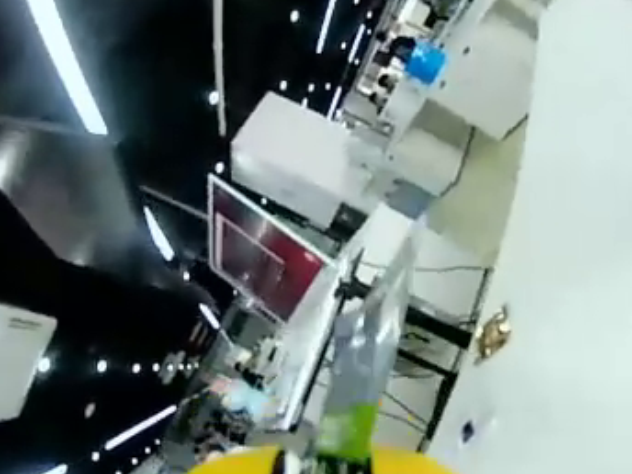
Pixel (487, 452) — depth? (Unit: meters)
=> 0.30 metres
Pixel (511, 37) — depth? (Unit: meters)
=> 2.23 metres
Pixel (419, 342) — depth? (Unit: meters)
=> 2.16 metres
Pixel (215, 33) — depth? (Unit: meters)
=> 3.32 metres
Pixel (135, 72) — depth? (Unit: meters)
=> 2.75 metres
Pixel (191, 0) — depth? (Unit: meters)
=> 2.78 metres
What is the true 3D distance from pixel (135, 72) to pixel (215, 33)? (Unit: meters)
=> 0.98 metres
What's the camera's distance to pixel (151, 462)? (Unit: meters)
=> 5.07 metres
